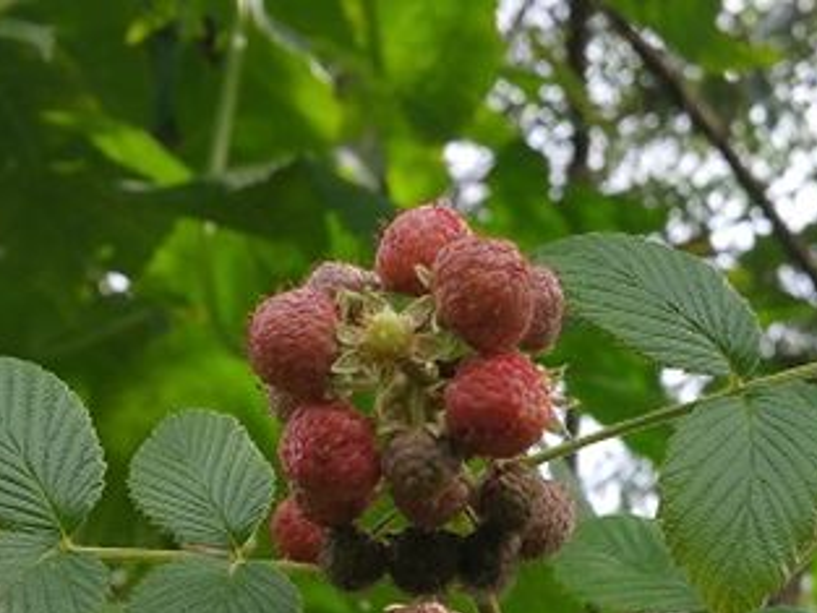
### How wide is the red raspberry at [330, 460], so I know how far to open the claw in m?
About 0.012 metres.

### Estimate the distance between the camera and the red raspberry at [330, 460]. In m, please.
About 0.279 metres.

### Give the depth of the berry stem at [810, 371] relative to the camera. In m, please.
About 0.291 metres.

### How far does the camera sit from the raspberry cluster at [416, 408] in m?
About 0.286 metres.

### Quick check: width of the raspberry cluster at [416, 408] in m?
About 0.029 metres.

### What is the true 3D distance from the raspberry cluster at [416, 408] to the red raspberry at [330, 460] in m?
About 0.012 metres.

